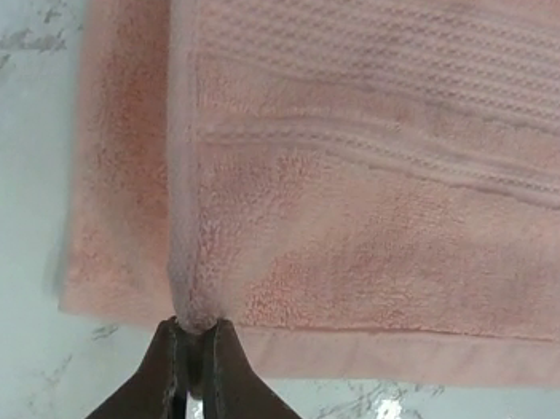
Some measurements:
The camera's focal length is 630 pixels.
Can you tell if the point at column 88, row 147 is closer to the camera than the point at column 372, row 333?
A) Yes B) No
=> A) Yes
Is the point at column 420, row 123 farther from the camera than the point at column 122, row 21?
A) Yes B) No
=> A) Yes
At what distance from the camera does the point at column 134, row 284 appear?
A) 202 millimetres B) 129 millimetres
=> A) 202 millimetres
